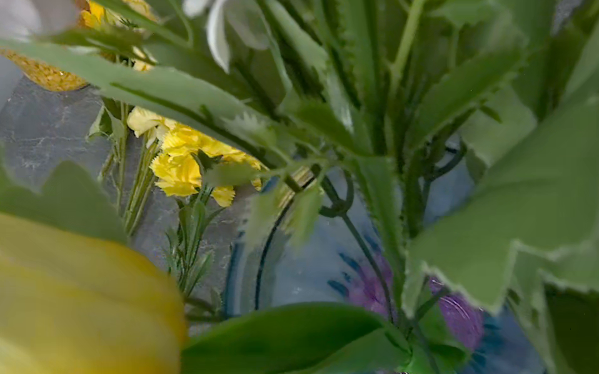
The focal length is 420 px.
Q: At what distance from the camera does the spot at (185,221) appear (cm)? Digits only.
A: 41.7
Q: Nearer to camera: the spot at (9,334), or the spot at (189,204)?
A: spot at (9,334)
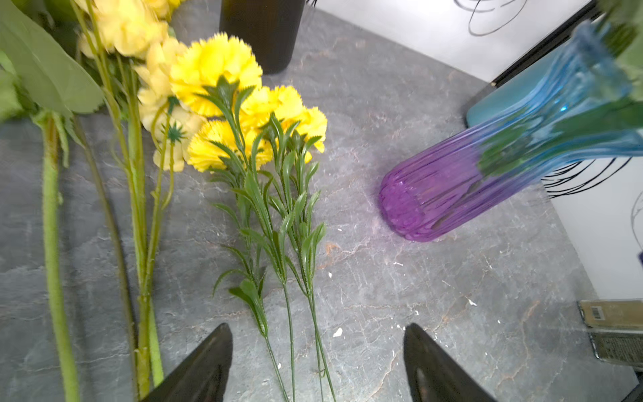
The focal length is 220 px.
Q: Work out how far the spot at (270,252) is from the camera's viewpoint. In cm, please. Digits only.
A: 17.9
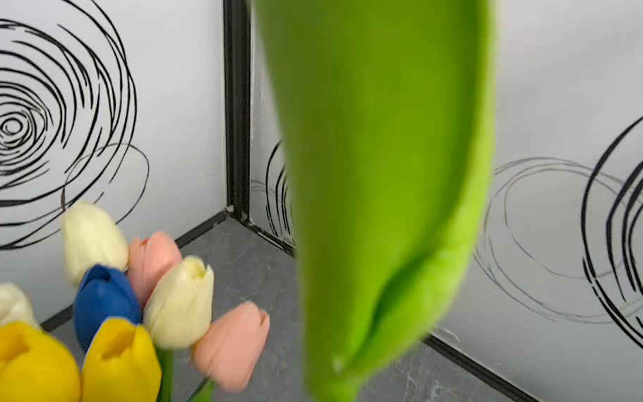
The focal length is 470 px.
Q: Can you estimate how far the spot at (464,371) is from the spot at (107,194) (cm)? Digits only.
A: 51.1
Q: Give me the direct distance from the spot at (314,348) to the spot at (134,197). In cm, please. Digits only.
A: 65.7
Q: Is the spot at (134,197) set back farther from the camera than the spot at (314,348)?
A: Yes
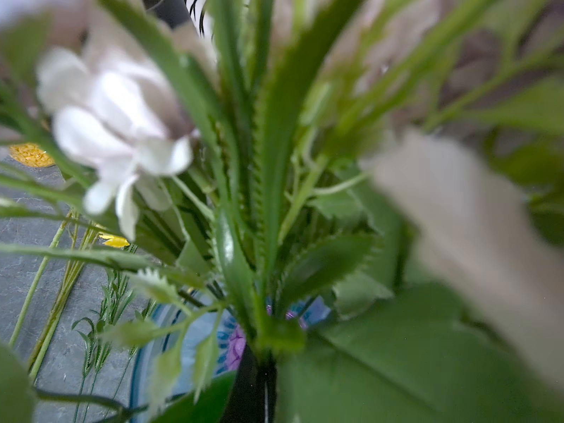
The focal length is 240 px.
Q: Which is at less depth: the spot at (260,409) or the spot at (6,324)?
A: spot at (260,409)
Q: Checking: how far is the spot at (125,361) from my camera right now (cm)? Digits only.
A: 28.3
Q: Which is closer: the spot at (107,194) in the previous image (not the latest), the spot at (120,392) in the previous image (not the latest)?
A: spot at (120,392) in the previous image (not the latest)
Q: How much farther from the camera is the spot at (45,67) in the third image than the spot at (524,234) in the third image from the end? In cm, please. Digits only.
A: 6.8
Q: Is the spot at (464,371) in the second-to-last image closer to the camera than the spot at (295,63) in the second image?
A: No
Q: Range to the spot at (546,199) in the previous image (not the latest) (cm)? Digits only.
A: 51.7
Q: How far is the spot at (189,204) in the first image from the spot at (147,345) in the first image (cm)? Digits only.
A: 36.9
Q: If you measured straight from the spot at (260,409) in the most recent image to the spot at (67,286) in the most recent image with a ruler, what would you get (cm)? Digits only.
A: 40.1
